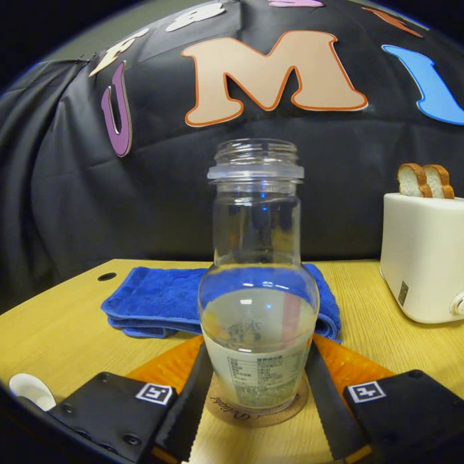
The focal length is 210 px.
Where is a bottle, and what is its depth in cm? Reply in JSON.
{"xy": [259, 297], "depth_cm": 8.0}
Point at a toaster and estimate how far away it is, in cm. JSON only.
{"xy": [439, 231], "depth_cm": 15.4}
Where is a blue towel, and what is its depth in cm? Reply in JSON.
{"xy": [150, 307], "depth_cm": 22.8}
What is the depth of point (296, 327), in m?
0.083
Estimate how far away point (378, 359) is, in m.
0.162
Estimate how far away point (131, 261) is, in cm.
56.4
